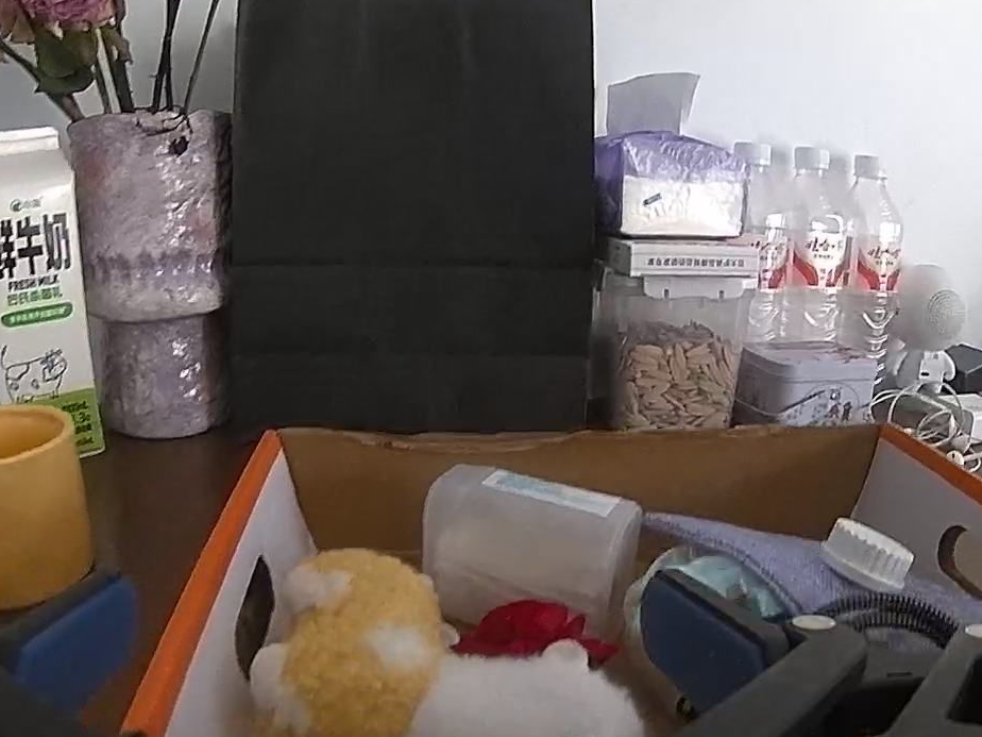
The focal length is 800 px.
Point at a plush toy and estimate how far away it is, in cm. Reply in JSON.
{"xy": [361, 676], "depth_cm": 21.4}
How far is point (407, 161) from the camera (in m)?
0.529
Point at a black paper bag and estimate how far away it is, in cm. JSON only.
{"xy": [415, 158], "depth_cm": 52.9}
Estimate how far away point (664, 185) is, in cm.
50.3
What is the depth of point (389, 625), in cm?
23.7
